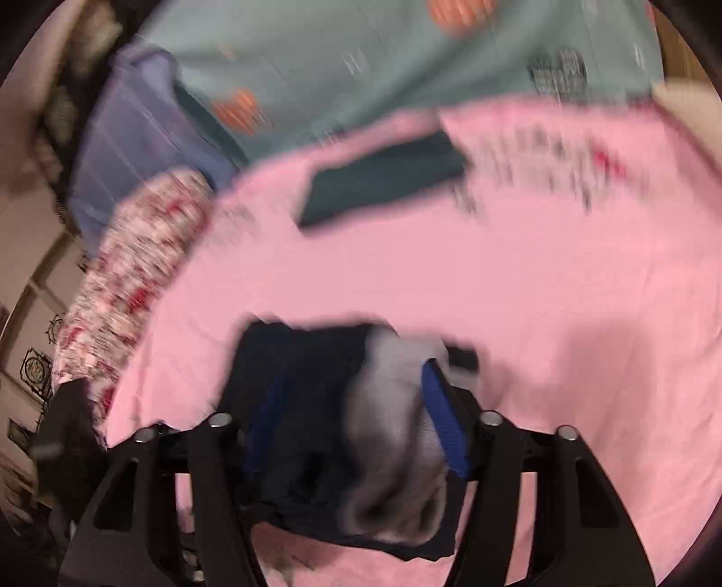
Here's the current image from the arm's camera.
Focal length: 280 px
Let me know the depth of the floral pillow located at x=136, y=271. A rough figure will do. 52 cm or so.
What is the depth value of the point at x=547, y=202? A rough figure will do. The point at x=547, y=202 sits about 25 cm away.
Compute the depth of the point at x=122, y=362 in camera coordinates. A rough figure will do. Depth: 45 cm.
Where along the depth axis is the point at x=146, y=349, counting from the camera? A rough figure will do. Its depth is about 44 cm.
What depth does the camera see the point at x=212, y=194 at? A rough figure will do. Roughly 71 cm from the viewpoint.
